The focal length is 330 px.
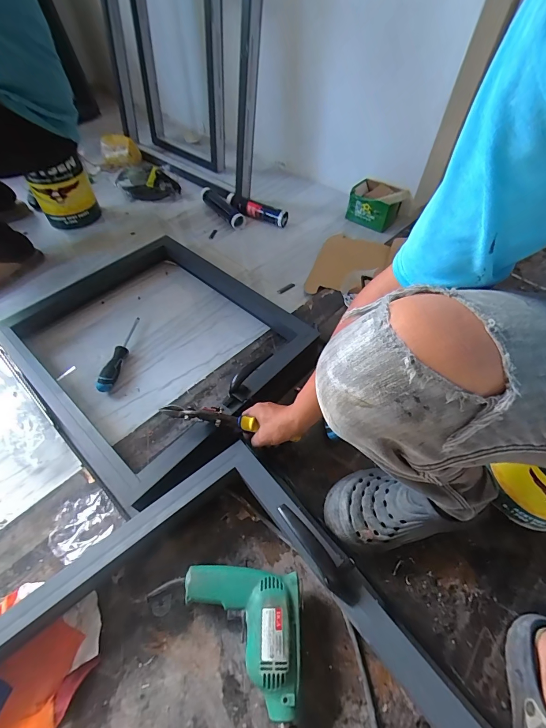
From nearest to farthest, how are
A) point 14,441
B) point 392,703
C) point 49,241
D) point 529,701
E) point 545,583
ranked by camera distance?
point 529,701, point 392,703, point 545,583, point 14,441, point 49,241

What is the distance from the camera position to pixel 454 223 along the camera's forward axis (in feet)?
0.851

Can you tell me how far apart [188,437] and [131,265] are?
0.559 m

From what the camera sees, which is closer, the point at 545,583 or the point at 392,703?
the point at 392,703

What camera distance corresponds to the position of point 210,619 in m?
0.470

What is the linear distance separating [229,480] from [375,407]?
40.1cm

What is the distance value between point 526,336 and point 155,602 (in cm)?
54.0

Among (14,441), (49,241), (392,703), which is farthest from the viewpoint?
(49,241)

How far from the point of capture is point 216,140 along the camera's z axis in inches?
48.35

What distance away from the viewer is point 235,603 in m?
0.449

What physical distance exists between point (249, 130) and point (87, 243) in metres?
0.600

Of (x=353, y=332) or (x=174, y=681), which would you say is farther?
(x=174, y=681)

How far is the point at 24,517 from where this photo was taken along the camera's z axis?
543 millimetres

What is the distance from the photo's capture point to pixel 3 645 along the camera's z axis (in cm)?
40.9

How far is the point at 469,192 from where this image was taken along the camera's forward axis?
24.2 cm

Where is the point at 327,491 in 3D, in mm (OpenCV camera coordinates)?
(92, 216, 565)

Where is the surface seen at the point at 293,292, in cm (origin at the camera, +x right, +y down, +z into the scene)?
(5.6, -19.1, 89.3)

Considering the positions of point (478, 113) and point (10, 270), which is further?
point (10, 270)

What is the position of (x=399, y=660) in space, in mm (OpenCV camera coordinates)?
(142, 333, 375)

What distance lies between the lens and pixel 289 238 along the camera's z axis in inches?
41.09

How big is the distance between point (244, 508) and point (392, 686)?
29.5 centimetres

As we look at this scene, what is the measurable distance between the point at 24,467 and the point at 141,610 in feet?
1.104

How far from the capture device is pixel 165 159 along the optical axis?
1.316 m
